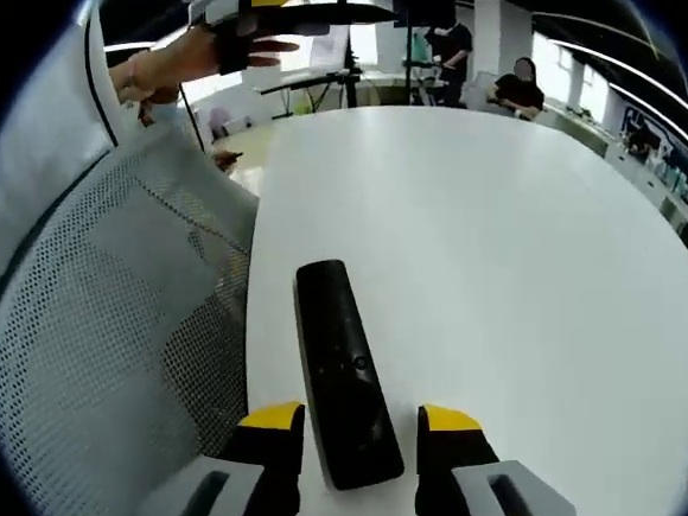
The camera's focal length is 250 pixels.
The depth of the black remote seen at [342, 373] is 0.12 m.
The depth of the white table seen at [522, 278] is 0.18 m.
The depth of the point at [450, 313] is 0.17 m.
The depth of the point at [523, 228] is 0.23 m.
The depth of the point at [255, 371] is 0.15 m.
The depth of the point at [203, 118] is 2.84 m.
